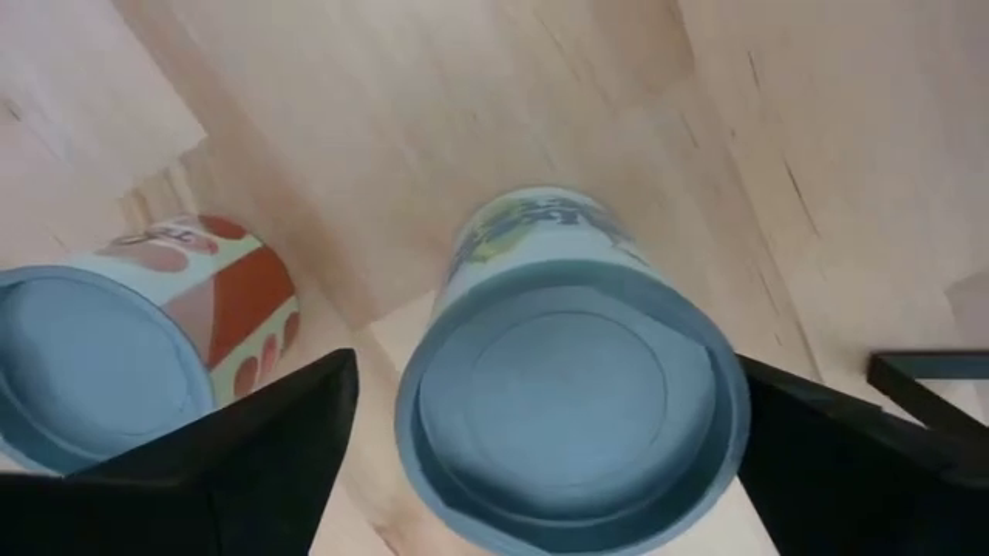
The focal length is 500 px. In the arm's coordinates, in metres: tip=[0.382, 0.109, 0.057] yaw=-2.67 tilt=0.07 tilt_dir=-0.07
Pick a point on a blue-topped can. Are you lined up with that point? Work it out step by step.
Blue-topped can: pixel (569, 406)
Going straight down, the gripper lands at: (540, 367)
Gap right in the image ≈ 0.005 m
Gap up in the image ≈ -0.001 m
Image right, in the arm's axes = (cos(yaw), sin(yaw)) = (cos(-2.67), sin(-2.67)) = (-0.891, -0.454)
Image up, in the arm's axes = (-sin(yaw), cos(yaw)) = (0.454, -0.891)
Move = gap right × image right + gap up × image up = 0.005 × (-0.891, -0.454) + (-0.001) × (0.454, -0.891) = (-0.005, -0.001) m
Goal = tip + move = (0.382, 0.109) + (-0.005, -0.001) = (0.377, 0.108) m
Length of the move = √((-0.005)² + (-0.001)²) = 0.005 m
Lined up (within 0.02 m)? 0.005 < 0.02, so yes
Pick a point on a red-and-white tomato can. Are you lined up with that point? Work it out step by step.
Red-and-white tomato can: pixel (130, 346)
Going straight down, the gripper lands at: (540, 367)
Gap right in the image ≈ -0.101 m
Gap up in the image ≈ -0.001 m
Image right, in the arm's axes = (cos(yaw), sin(yaw)) = (cos(-2.67), sin(-2.67)) = (-0.891, -0.454)
Image up, in the arm's axes = (-sin(yaw), cos(yaw)) = (0.454, -0.891)
Move = gap right × image right + gap up × image up = -0.101 × (-0.891, -0.454) + (-0.001) × (0.454, -0.891) = (0.090, 0.047) m
Goal = tip + move = (0.382, 0.109) + (0.090, 0.047) = (0.472, 0.156) m
Length of the move = √(0.090² + 0.047²) = 0.102 m
Lined up (within 0.02 m)? 0.102 ≥ 0.02, so no
